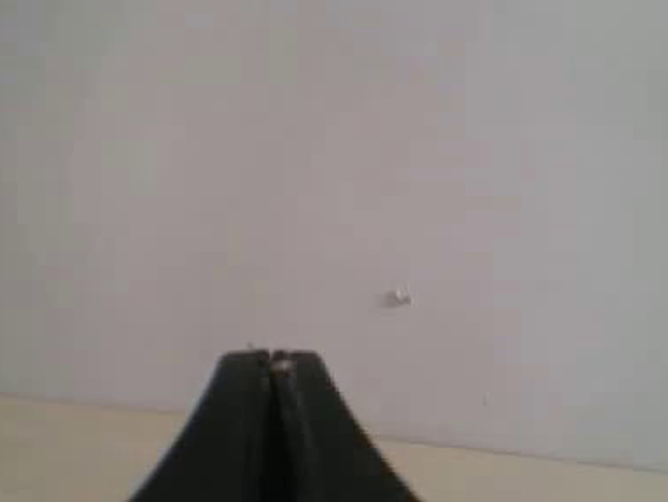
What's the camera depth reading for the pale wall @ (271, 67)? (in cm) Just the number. 64.0
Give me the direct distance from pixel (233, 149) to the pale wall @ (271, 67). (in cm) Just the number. 7.0
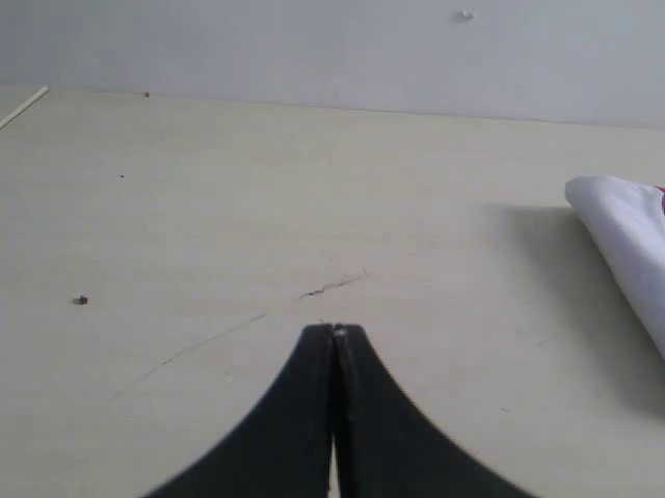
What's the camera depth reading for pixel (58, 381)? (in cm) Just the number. 30.4
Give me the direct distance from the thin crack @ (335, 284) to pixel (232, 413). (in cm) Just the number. 12.7
